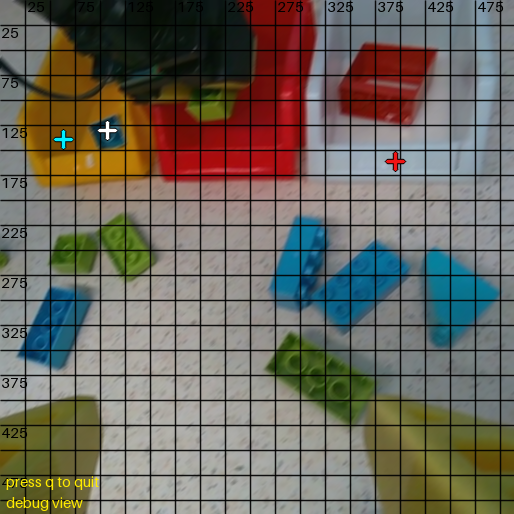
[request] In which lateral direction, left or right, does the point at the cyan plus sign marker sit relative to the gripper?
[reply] Left, I think.
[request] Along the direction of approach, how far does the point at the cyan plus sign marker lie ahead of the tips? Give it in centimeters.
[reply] 38.8 cm forward.
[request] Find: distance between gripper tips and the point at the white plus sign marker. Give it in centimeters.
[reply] Roughly 40.4 cm.
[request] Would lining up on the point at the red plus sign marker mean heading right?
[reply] yes
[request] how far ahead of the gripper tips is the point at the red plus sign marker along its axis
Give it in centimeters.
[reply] About 24.2 cm.
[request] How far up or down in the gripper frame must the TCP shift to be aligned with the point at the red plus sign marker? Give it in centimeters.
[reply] The point at the red plus sign marker is 0.2 cm up.
